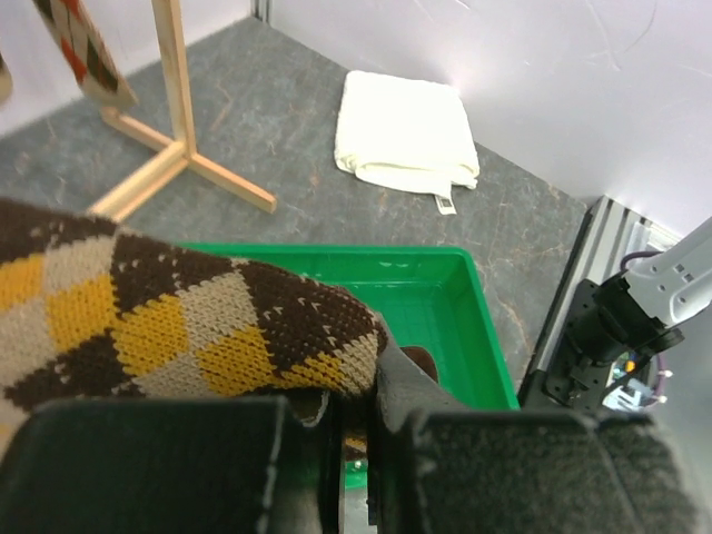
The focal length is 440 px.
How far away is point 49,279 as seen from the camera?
8.1cm

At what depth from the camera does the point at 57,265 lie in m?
0.083

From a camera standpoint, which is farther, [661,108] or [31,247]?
[661,108]

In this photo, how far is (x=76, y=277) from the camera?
82 millimetres

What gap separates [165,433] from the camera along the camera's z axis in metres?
0.033

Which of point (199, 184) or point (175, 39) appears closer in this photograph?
point (175, 39)

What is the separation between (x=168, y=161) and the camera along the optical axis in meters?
0.536

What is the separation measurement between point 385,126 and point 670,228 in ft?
1.655

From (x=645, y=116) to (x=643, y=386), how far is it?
387mm

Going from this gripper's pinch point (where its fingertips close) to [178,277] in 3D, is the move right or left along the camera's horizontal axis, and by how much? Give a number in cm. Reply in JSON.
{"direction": "left", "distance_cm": 3.4}

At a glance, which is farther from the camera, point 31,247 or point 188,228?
point 188,228

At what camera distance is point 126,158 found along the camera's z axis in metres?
0.568

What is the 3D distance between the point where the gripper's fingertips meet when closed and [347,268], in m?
0.360

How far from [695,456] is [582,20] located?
578 millimetres

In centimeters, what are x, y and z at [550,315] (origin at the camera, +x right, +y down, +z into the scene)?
(25.2, 6.3, 58.4)

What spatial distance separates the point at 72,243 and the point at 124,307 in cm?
1.8

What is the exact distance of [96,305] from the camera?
0.080 meters

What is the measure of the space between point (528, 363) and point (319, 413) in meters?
0.518

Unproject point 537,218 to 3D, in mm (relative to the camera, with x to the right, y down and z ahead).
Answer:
(273, -78, 677)

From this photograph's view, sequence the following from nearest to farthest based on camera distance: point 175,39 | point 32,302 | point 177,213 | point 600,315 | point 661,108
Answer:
point 32,302, point 175,39, point 600,315, point 177,213, point 661,108

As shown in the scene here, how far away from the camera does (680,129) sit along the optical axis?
62.0 centimetres

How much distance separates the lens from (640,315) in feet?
1.428

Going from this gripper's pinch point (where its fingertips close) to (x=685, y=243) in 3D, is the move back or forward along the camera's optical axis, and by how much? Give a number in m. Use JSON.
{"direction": "forward", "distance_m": 0.234}

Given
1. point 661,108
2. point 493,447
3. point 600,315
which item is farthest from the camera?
point 661,108

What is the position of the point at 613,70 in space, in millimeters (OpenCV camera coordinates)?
(358, -282, 614)

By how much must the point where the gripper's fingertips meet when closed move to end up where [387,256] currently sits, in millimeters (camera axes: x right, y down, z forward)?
(30, -32, 350)

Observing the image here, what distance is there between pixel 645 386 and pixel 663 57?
1.427 feet
